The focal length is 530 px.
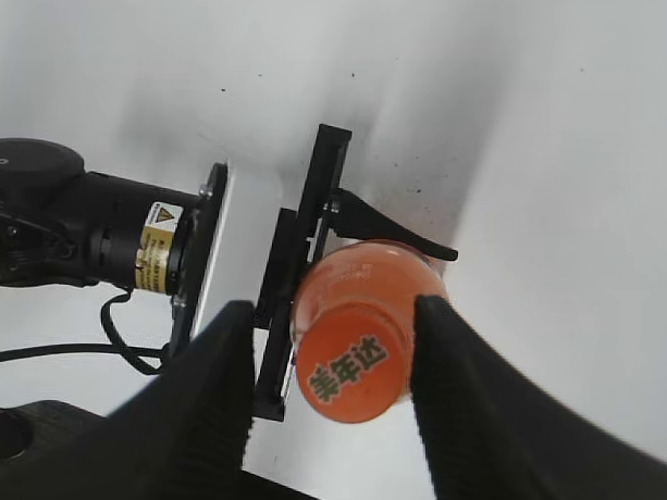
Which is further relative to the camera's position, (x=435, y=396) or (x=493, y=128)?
(x=493, y=128)

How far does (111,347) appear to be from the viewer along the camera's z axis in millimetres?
323

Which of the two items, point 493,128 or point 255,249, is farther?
point 493,128

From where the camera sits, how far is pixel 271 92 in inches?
15.20

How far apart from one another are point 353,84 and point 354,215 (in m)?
0.147

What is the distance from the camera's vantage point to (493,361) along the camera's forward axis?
0.090 m

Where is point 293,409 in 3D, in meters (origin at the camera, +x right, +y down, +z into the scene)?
(-0.029, 0.116, 0.397)

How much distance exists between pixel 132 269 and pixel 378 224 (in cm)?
12.1

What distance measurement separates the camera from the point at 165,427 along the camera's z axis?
0.073 m

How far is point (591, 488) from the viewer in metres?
0.058

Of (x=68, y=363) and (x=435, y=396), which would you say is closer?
(x=435, y=396)

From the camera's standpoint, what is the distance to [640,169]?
0.340m

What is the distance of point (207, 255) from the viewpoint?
19.1 cm

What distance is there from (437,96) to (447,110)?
12 mm

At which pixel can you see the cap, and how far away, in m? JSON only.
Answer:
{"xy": [350, 374], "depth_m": 0.135}

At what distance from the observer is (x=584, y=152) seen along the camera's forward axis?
0.346 m

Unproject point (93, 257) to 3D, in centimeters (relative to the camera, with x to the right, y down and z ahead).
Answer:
(-11.4, 0.3, 25.7)

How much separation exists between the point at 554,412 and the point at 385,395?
6.3 cm
